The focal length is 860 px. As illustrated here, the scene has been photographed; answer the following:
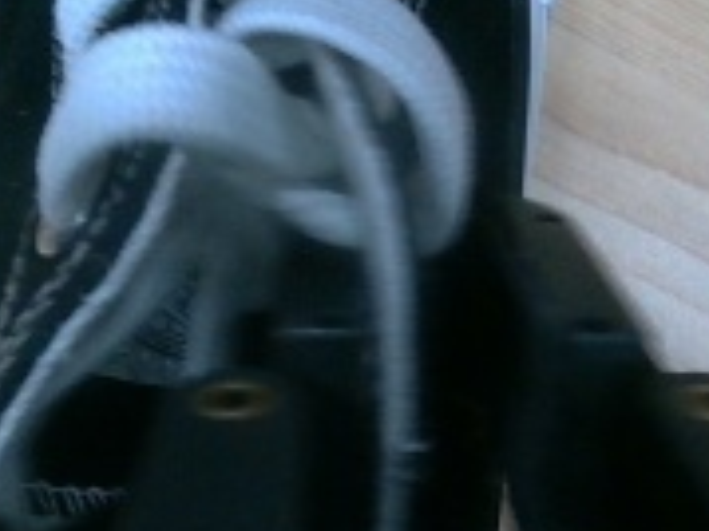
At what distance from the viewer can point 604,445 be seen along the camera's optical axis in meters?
0.08

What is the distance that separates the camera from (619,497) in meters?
0.08

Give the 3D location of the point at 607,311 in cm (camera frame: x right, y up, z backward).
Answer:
(2.3, -0.4, -7.8)

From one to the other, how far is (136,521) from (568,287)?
0.04 metres

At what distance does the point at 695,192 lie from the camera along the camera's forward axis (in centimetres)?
16.2

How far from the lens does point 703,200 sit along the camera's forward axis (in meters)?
0.16

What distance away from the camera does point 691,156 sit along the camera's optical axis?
0.16m

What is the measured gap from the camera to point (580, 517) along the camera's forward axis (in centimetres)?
7.8

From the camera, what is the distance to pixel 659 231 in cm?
16.0

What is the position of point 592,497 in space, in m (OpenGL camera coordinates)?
(0.021, -0.021, -0.078)

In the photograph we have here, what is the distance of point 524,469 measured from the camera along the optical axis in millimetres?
79

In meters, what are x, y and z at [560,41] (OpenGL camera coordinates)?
(0.040, 0.043, -0.166)

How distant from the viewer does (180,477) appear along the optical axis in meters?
0.06

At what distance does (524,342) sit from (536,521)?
0.02 m
